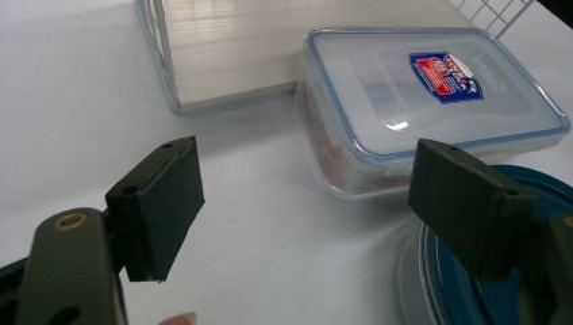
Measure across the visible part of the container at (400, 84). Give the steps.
Physical size ≈ 19.2 cm
Edge pixels: (304, 122), (520, 66)
Size in pixels = √((520 − 304)² + (122 − 66)²) = 223 px
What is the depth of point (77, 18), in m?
0.269
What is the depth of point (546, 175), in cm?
18.7
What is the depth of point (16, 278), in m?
0.061
